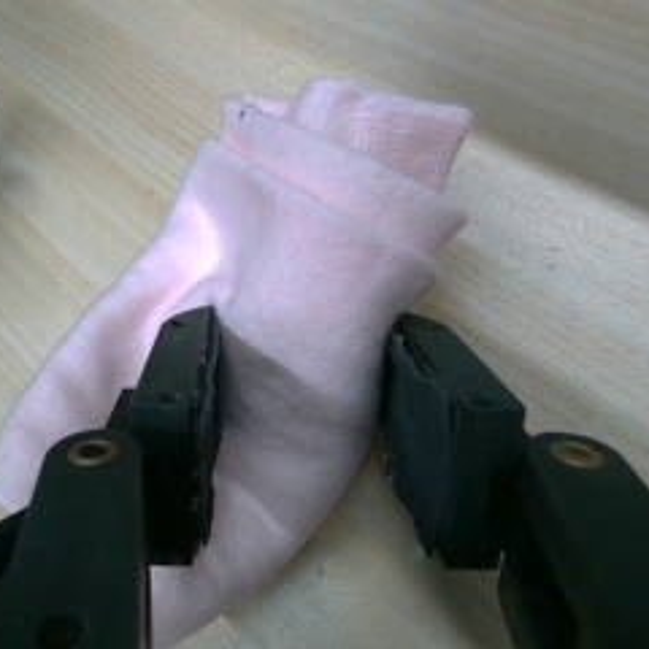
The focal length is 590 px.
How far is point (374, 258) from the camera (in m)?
0.086
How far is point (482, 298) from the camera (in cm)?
11.3
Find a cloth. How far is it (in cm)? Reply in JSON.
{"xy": [312, 223], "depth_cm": 9.2}
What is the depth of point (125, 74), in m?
0.161
